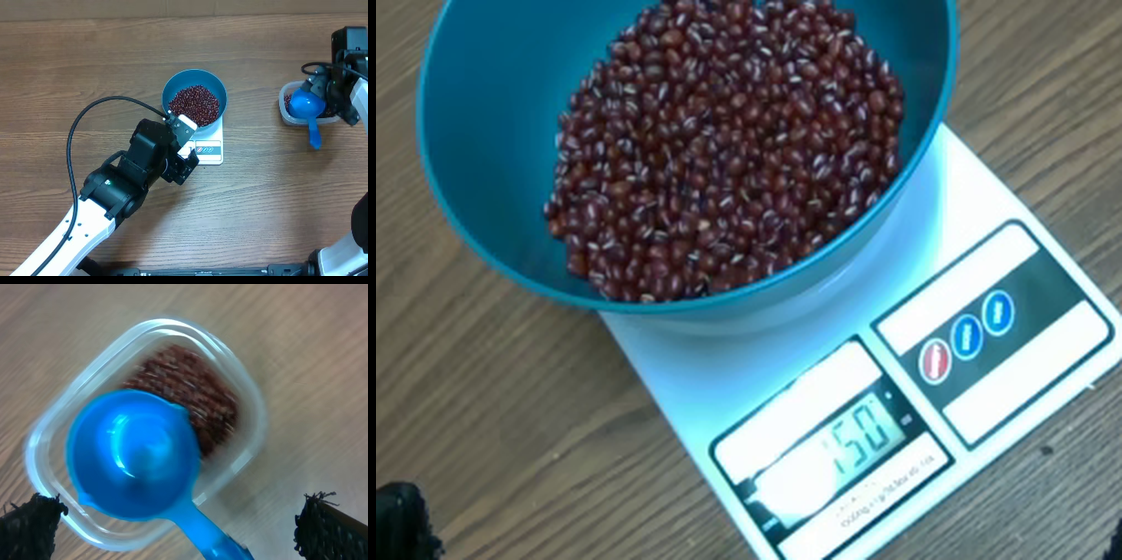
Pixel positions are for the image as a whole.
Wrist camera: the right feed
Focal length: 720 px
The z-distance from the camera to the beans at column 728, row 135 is 26.5 cm.
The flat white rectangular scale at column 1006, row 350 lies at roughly 25.0 cm from the camera.
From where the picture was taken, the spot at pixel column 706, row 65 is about 27.4 cm away.
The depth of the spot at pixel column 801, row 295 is 24.7 cm.
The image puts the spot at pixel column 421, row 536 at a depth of 9.7 cm.
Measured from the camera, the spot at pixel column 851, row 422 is 25.2 cm away.
